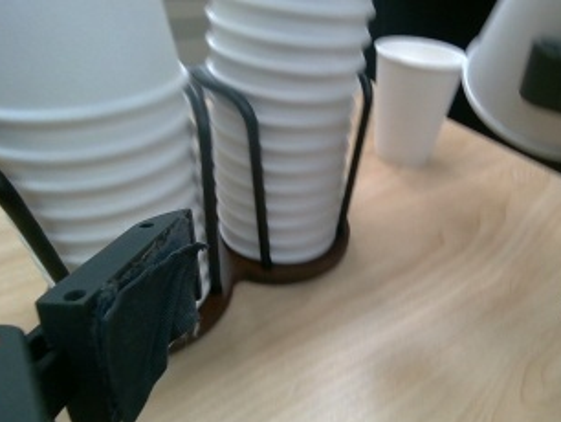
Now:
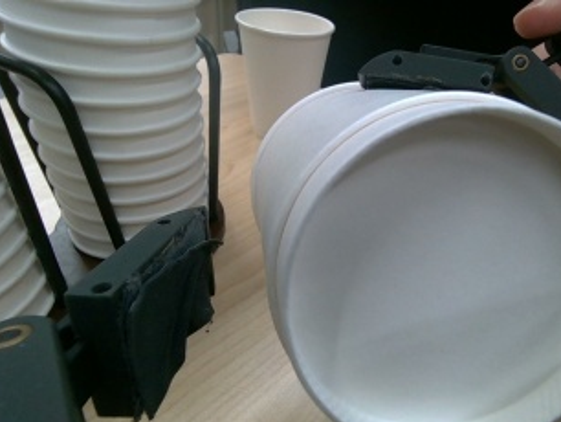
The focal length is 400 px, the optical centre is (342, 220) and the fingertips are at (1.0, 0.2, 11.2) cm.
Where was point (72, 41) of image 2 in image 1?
[265, 71]
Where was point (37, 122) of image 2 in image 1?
[222, 134]
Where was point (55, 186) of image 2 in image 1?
[223, 190]
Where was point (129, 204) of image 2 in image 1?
[278, 214]
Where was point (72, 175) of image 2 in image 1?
[241, 182]
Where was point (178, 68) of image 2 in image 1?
[341, 98]
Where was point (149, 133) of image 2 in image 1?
[307, 152]
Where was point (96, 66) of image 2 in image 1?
[278, 93]
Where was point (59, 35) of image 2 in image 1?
[256, 66]
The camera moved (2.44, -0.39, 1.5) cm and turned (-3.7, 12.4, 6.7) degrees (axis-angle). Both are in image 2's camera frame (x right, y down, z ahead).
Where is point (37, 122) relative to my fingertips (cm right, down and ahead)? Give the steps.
Same point in image 1: (222, 134)
Lens distortion: small
With the camera's turn undone = (222, 134) rotated by (3.7, -12.4, -6.7) degrees = (104, 118)
Disparity in x = 104 - 37 = 67 px
Pixels from centre = 104 - 342 = -238 px
Depth = (focal length * move right - pixels from centre * move ahead) / disparity = (400 * 2.44 - (-238) * 1.5) / 67 = (976 - (-357)) / 67 = 1333 / 67 = 19.9 cm
Right of the camera: about -15.4 cm
Down from the camera: about -5.0 cm
From the fingertips = (right, down, depth) - fingertips = (-15.4, -5.0, 19.9) - (1.0, 0.2, 11.2) = (-16.4, -5.2, 8.7) cm
Between the fingers? no
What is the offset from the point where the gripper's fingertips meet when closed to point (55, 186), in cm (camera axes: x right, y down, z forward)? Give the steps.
Same point in image 1: (223, 190)
Lens distortion: small
With the camera's turn undone = (223, 190) rotated by (3.7, -12.4, -6.7) degrees = (115, 181)
Disparity in x = 115 - 55 = 60 px
Pixels from centre = 115 - 342 = -227 px
Depth = (focal length * move right - pixels from centre * move ahead) / disparity = (400 * 2.44 - (-227) * 1.5) / 60 = (976 - (-340.5)) / 60 = 1316.5 / 60 = 21.9 cm
Right of the camera: about -15.9 cm
Down from the camera: about -1.9 cm
From the fingertips = (right, down, depth) - fingertips = (-15.9, -1.9, 21.9) - (1.0, 0.2, 11.2) = (-16.9, -2.1, 10.7) cm
Between the fingers? no
